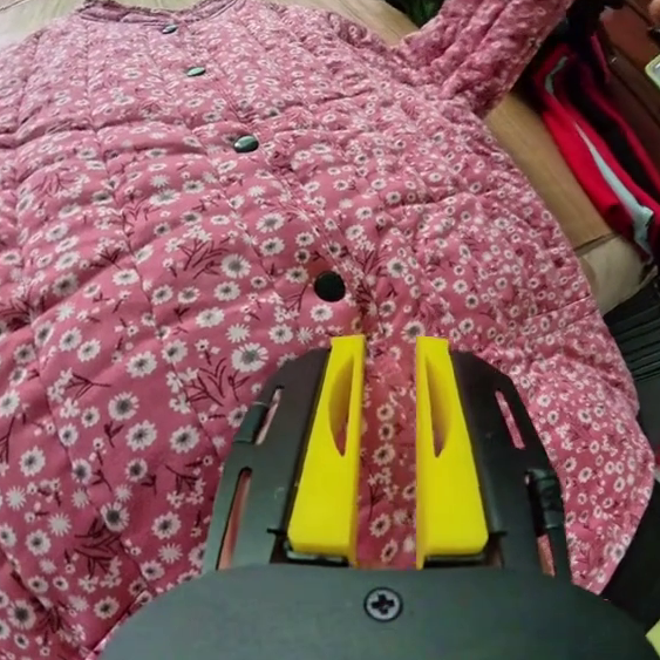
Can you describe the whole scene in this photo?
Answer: A pink quilted garment with a white flower print lies spread out on a light tan surface. A black gripper with two yellow fingers reaches over it from the bottom of the view. Red and dark fabric items can be seen off to the right.
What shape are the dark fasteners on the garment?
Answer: Round, like small discs
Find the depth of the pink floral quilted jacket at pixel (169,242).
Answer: about 169 millimetres
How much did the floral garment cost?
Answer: The photo can't tell us what it cost.
